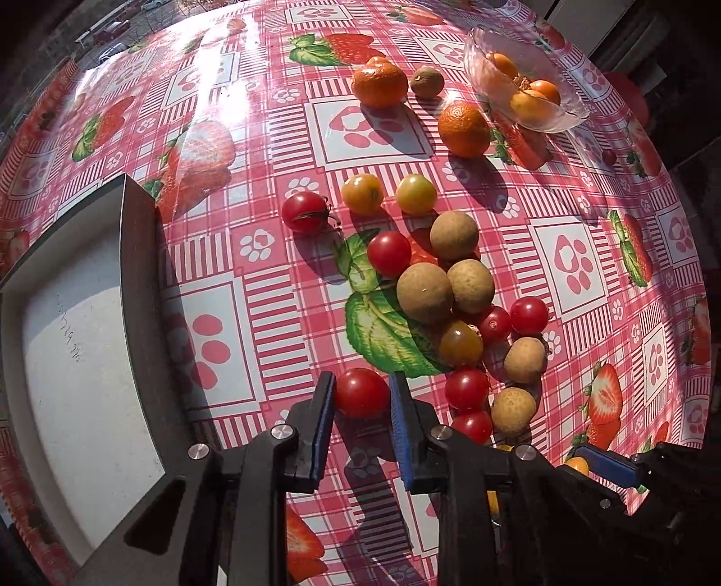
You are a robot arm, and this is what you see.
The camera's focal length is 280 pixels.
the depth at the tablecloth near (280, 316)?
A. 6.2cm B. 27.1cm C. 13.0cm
C
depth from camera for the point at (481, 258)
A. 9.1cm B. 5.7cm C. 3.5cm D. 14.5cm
D
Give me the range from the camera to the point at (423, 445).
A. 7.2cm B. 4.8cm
A
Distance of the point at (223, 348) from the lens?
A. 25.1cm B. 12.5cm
B
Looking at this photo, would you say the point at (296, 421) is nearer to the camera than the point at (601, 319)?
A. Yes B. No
A
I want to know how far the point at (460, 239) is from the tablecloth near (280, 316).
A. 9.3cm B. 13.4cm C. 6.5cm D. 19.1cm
A
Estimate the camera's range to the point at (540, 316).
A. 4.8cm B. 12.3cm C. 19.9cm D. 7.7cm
B
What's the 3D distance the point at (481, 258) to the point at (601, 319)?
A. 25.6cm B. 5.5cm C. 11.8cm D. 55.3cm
C
